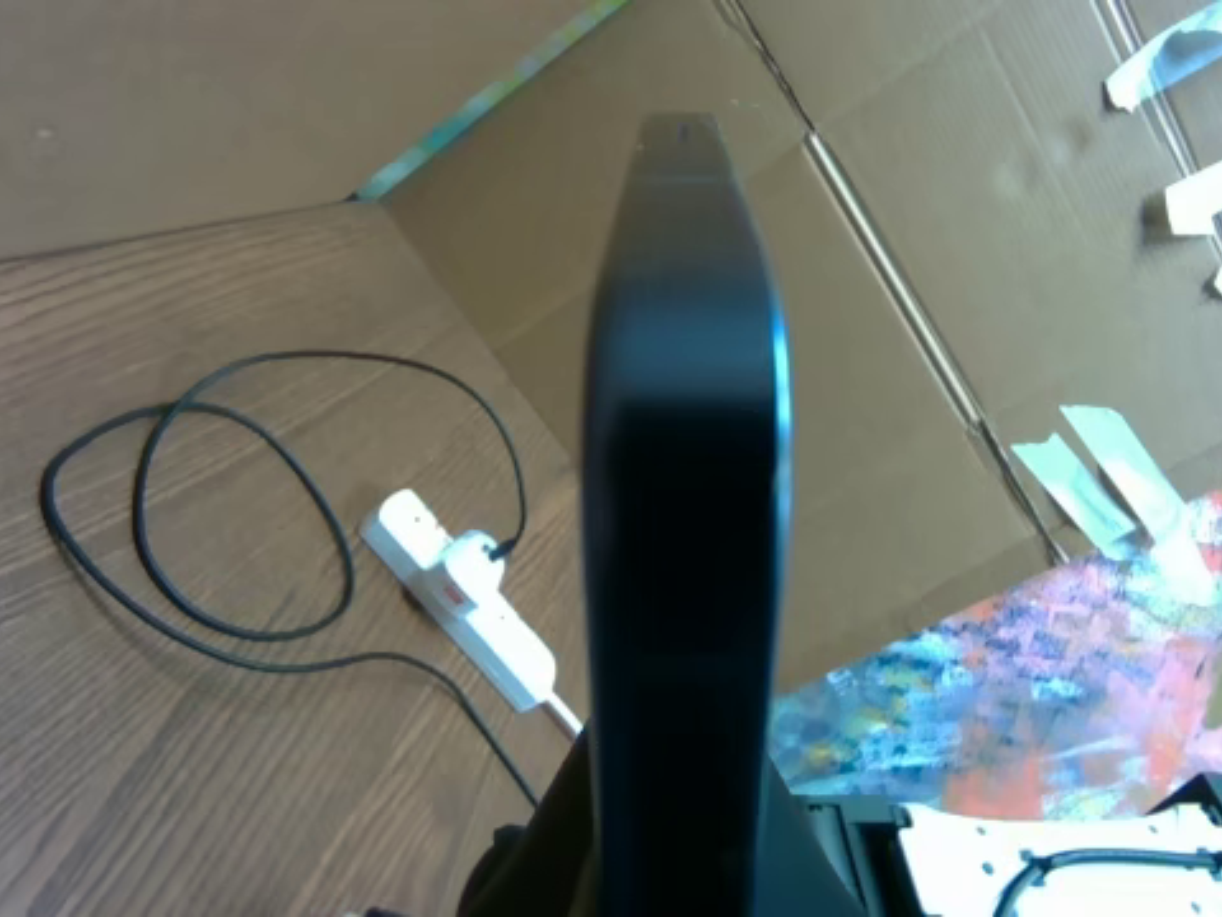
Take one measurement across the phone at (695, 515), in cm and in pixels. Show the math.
True size ≈ 1.2 cm
Edge pixels: (584, 515), (787, 515)
Size in the image = 787 − 584 = 203 px
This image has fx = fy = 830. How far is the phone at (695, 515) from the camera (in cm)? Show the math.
Distance from the camera = focal length × true size / size in the image = 830 × 1.2 / 203 = 4.9 cm
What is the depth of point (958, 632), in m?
1.08
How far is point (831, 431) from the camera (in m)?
0.99
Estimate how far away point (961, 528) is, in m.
1.02
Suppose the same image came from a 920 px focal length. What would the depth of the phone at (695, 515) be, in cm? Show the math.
Distance from the camera = focal length × true size / size in the image = 920 × 1.2 / 203 = 5.4 cm
